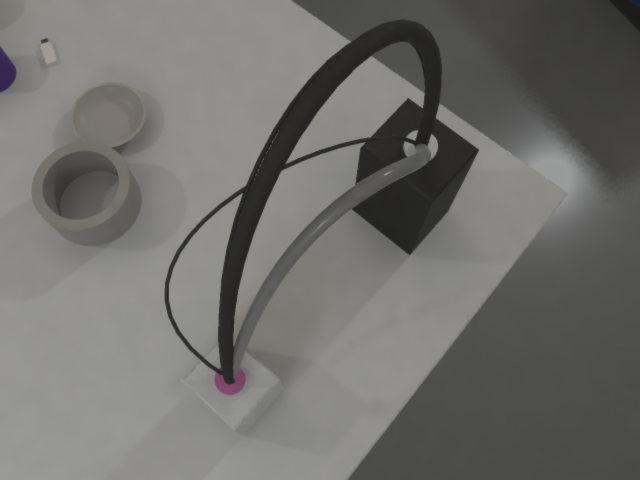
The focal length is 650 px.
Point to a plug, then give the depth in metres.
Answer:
(48, 52), 0.759 metres

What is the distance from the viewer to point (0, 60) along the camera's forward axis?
0.718 metres

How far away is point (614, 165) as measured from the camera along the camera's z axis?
1.613m

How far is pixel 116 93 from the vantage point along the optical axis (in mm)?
738

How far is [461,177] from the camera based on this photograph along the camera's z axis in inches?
23.48

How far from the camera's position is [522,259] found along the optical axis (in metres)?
1.529

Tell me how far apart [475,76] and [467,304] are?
1.169 metres

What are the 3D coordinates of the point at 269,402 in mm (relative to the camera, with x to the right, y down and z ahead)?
(-48, 153, 617)

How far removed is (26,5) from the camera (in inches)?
31.04

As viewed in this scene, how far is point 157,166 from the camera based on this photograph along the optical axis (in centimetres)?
71.7

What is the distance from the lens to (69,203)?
2.301 ft

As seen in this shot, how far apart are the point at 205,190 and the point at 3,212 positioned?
21.5cm

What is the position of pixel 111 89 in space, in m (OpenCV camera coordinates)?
(-0.234, -0.169, 0.736)

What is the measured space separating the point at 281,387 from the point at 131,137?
1.036ft

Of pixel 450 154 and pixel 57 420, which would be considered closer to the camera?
pixel 450 154

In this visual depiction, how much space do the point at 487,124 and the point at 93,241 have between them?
121.2 cm

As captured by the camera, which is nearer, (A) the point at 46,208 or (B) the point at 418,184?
(B) the point at 418,184
